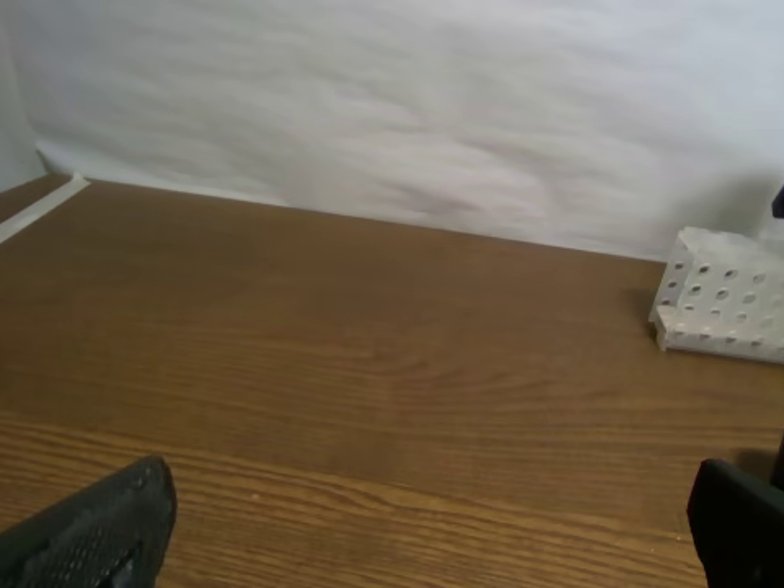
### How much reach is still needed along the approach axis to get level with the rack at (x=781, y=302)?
around 329 mm

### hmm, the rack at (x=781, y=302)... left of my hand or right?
right

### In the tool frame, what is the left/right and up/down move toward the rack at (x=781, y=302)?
right by 268 mm; down by 124 mm

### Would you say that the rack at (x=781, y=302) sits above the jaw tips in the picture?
yes

